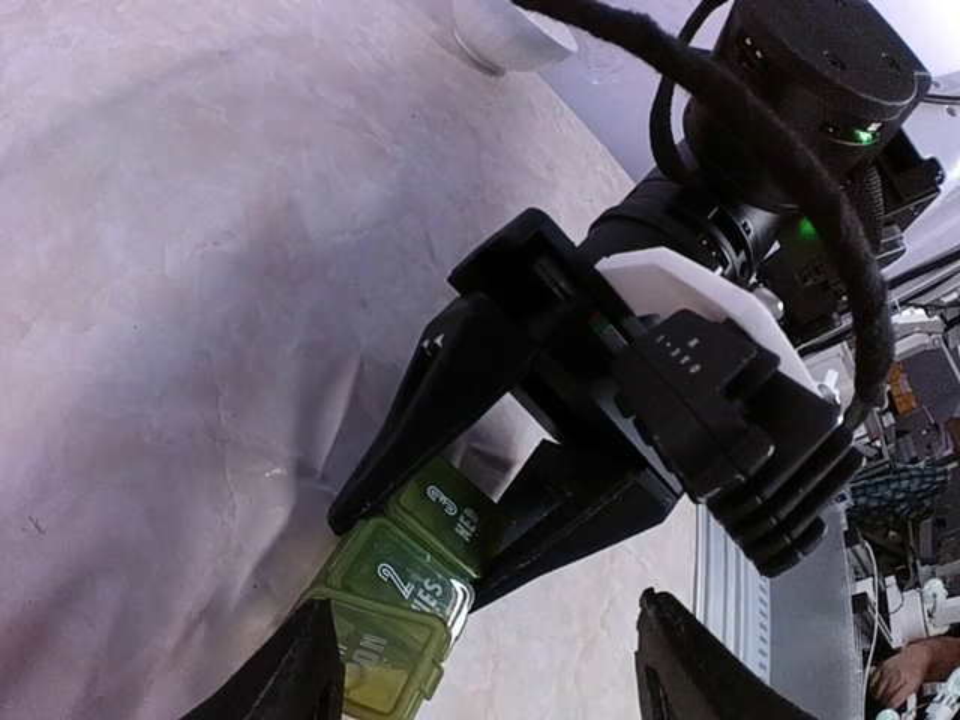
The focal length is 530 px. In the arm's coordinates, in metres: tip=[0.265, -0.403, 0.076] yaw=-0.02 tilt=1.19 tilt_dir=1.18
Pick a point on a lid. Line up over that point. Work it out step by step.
Lid: at (441, 509)
Where the gripper would land: (372, 633)
Gap right in the image: about 0.019 m
Gap up in the image: about 0.038 m
Image right, in the arm's axes = (cos(yaw), sin(yaw)) = (cos(-0.02), sin(-0.02)) = (1.000, -0.020)
Image up, in the arm's axes = (-sin(yaw), cos(yaw)) = (0.020, 1.000)
Move = gap right * image right + gap up * image up = 0.019 * (1.000, -0.020) + 0.038 * (0.020, 1.000) = (0.020, 0.038) m
Target = tip + move = (0.265, -0.403) + (0.020, 0.038) = (0.285, -0.365) m
Distance to move = sqrt(0.020^2 + 0.038^2) = 0.043 m
Already lined up (within 0.02 m)? 0.043 >= 0.02, so no
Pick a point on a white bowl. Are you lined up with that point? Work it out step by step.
White bowl: at (504, 38)
Where the gripper would land: (372, 633)
Gap right in the image: about 0.049 m
Gap up in the image: about 0.389 m
Image right, in the arm's axes = (cos(yaw), sin(yaw)) = (cos(-0.02), sin(-0.02)) = (1.000, -0.020)
Image up, in the arm's axes = (-sin(yaw), cos(yaw)) = (0.020, 1.000)
Move = gap right * image right + gap up * image up = 0.049 * (1.000, -0.020) + 0.389 * (0.020, 1.000) = (0.057, 0.388) m
Target = tip + move = (0.265, -0.403) + (0.057, 0.388) = (0.322, -0.015) m
Distance to move = sqrt(0.057^2 + 0.388^2) = 0.392 m
Lined up (within 0.02 m)? 0.392 >= 0.02, so no
